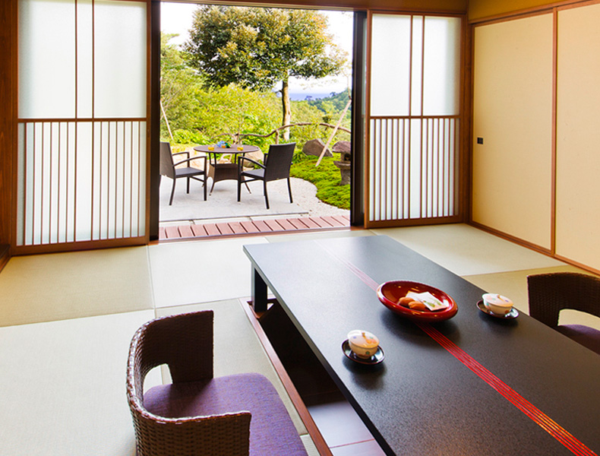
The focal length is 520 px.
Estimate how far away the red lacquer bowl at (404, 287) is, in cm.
212.3
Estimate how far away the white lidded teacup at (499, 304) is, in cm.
203.9
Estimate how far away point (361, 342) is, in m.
1.710
